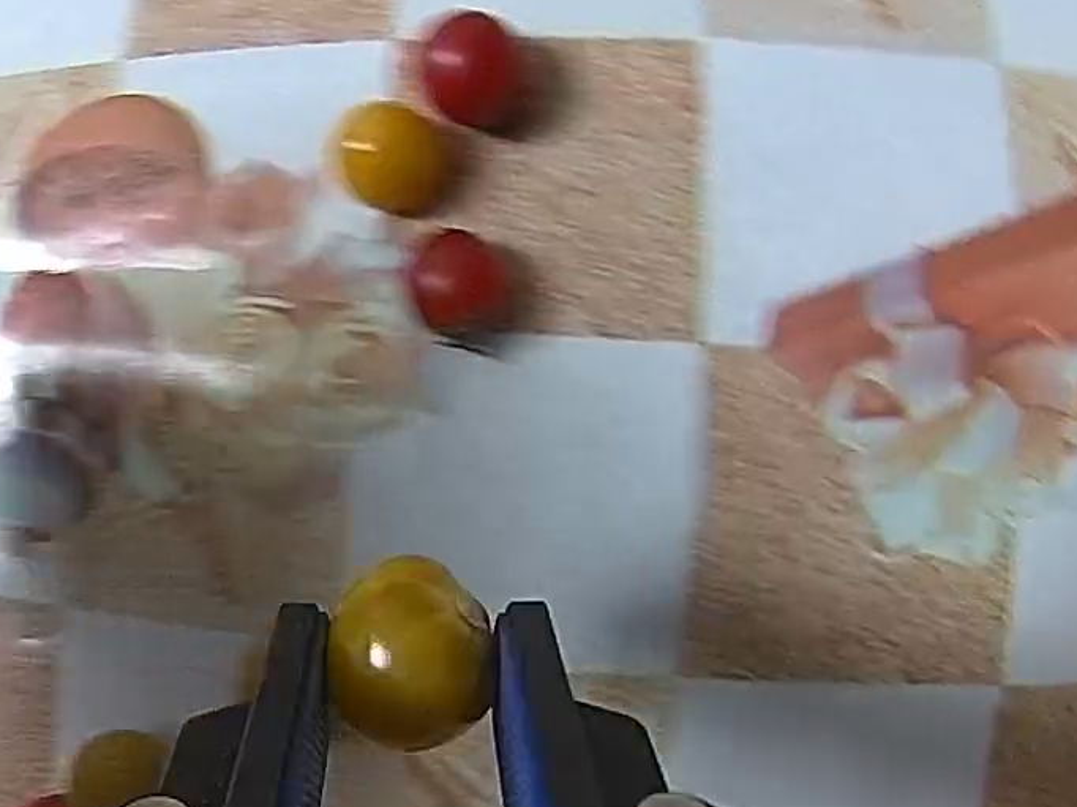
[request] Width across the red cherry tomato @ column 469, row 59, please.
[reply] 2.0cm.
